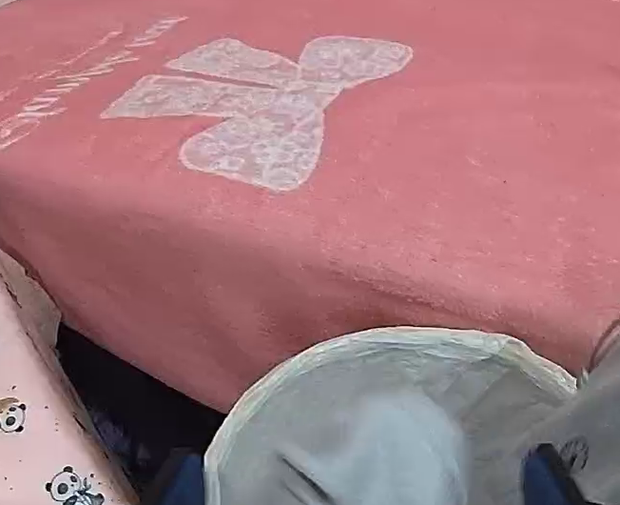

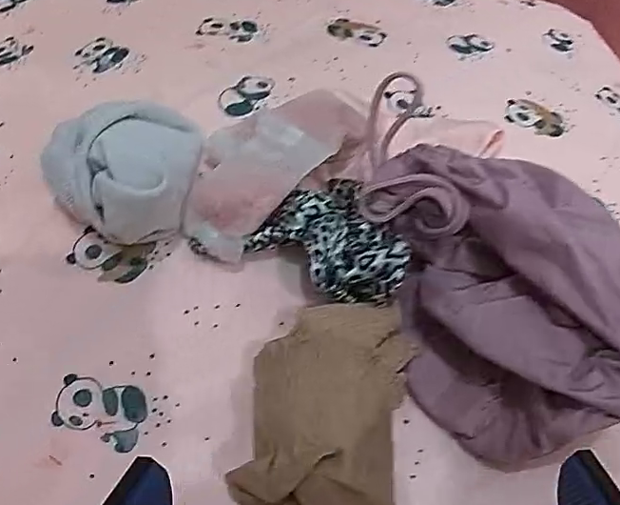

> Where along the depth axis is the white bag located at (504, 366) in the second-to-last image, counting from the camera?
13.1 in
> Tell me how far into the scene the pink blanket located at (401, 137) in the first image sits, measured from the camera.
17.8 in
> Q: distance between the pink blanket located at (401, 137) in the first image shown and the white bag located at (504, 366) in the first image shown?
8.1 in
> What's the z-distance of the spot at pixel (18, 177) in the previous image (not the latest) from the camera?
18.3 in
